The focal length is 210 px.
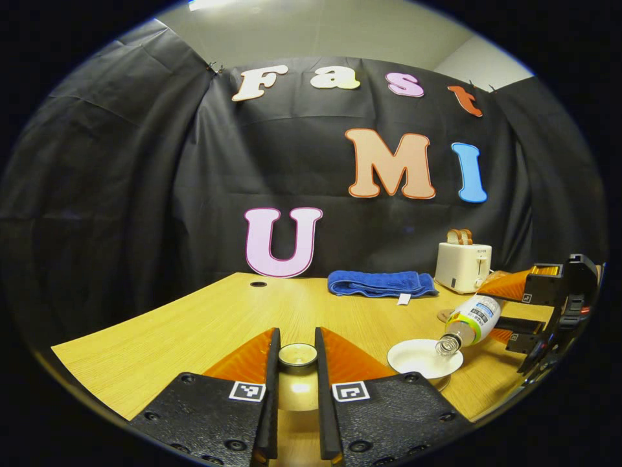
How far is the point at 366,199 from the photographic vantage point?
718mm

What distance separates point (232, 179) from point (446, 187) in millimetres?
834

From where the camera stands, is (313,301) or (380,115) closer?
(313,301)

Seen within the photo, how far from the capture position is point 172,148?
0.61 meters

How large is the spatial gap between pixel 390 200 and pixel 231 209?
1.956 feet

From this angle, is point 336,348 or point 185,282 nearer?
point 336,348

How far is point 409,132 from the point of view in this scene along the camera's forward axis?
672mm

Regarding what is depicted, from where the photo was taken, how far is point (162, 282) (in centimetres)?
59.4

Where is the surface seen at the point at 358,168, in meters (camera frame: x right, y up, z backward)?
(0.176, 0.267, -0.712)

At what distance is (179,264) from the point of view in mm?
680

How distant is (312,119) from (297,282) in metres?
0.72

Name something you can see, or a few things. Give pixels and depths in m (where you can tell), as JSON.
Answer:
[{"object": "toaster", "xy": [462, 266], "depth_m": 0.448}, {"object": "lid", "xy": [297, 355], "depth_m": 0.111}, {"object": "teacup", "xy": [424, 357]}, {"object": "table", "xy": [176, 331], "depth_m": 0.244}, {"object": "folded blue towel", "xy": [380, 283], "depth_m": 0.560}, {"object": "coaster", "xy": [446, 315], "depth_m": 0.333}]

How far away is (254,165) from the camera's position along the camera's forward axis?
2.489ft

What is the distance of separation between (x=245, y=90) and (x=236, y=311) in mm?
1103

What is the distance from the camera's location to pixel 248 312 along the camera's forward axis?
1.248 ft

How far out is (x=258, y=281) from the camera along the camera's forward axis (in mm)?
641

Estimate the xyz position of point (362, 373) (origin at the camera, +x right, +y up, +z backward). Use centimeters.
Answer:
(2.8, -8.2, -8.2)

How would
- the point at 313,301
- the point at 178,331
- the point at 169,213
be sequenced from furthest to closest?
the point at 169,213, the point at 313,301, the point at 178,331
